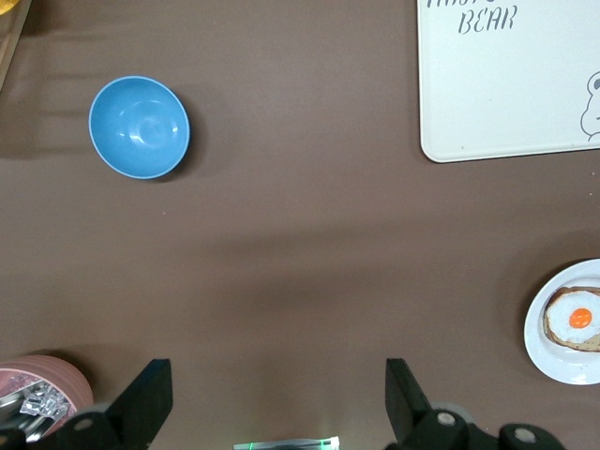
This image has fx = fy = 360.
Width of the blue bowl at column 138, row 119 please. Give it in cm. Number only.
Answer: 12.9
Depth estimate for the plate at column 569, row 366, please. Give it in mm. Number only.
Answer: 605
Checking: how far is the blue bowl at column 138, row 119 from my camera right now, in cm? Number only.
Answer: 51.8
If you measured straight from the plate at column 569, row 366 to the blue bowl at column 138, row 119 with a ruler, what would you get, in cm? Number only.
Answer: 79.1
